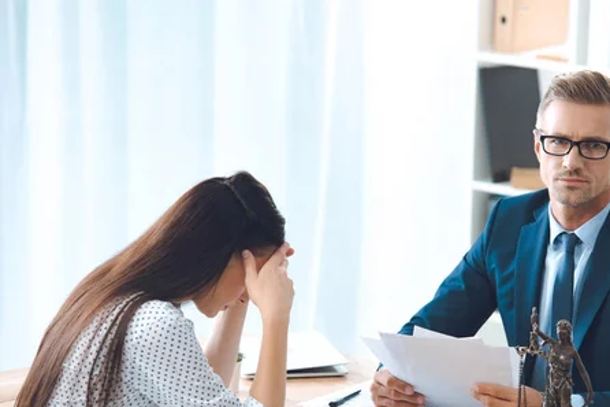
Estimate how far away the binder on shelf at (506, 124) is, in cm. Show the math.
Endpoints: (506, 66), (506, 180)
Real span ≈ 34.2 cm
Span in the image = 180 - 66 = 114 px
Focal length ≈ 2230 px
Depth = focal length × real span / span in the image = 2230 × 34.2 / 114 = 669.0 cm
